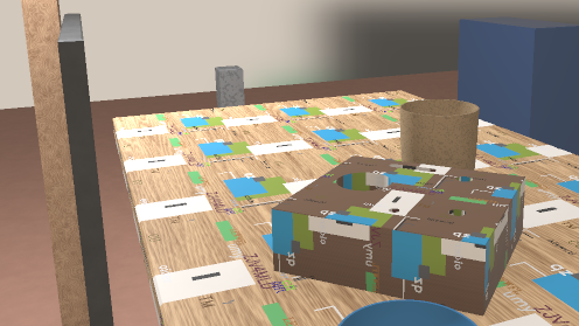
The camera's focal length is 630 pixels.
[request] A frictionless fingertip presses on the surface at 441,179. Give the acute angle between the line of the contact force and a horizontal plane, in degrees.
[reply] 90 deg
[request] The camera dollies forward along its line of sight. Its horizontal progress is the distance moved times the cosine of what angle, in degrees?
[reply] 17 deg
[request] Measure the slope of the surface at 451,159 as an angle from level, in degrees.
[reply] 87 deg
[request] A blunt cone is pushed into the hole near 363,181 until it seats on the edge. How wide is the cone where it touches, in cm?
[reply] 5 centimeters
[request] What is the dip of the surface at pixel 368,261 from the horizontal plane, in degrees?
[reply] 90 deg
